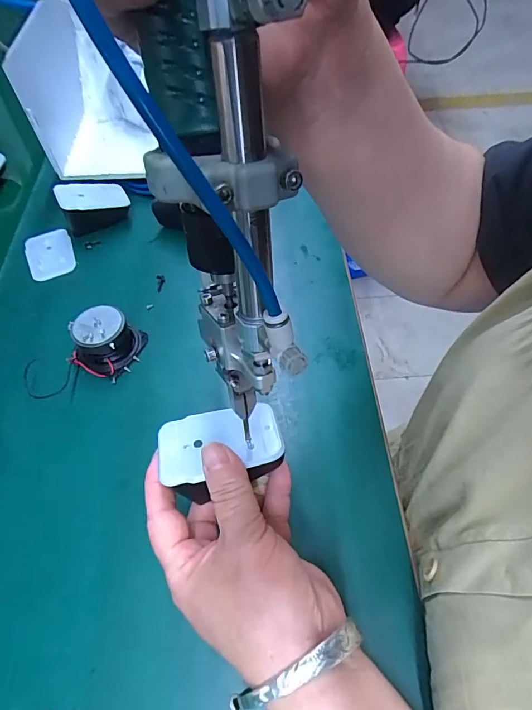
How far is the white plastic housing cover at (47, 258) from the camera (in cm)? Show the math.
Edge pixels: (27, 263), (73, 248)
Actual size ≈ 5.1 cm
Apparent size = √((73 − 27)² + (263 − 248)²) = 48 px
Focal length ≈ 430 px
Depth = focal length × actual size / apparent size = 430 × 5.1 / 48 = 45.7 cm
